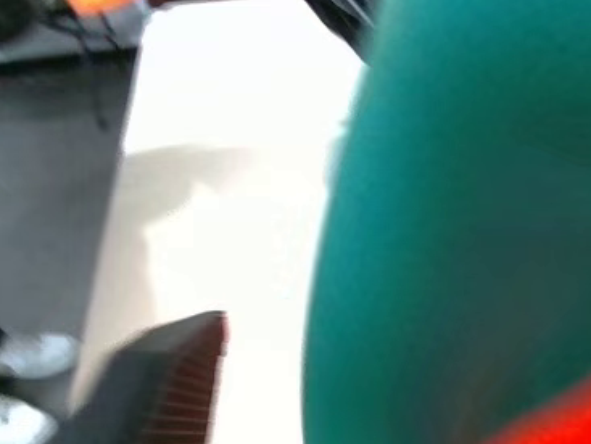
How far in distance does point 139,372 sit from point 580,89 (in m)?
0.057

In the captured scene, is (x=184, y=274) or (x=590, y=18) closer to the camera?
(x=590, y=18)

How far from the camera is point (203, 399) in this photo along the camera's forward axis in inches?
3.45

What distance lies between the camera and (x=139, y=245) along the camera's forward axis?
14.54 inches

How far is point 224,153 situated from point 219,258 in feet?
0.335

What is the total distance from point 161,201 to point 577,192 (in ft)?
1.193

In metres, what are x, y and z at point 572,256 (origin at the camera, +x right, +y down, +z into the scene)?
(0.026, 0.003, 0.057)

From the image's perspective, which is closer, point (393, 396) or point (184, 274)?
point (393, 396)

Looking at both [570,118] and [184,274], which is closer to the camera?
[570,118]

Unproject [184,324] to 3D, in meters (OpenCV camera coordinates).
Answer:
(-0.017, 0.016, 0.097)

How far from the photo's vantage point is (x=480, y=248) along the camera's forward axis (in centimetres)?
5.6

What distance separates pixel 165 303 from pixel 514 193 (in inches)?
11.66

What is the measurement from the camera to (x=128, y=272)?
1.155ft

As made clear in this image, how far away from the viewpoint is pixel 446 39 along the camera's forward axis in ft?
0.159

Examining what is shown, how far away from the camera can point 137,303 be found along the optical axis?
0.334 metres

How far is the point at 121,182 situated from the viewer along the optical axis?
16.67 inches

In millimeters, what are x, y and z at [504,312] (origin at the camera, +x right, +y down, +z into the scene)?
(20, 9, 60)

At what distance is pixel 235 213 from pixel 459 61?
0.344m

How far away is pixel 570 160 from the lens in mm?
51

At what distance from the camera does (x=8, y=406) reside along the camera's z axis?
43.17 inches

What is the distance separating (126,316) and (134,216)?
0.083m
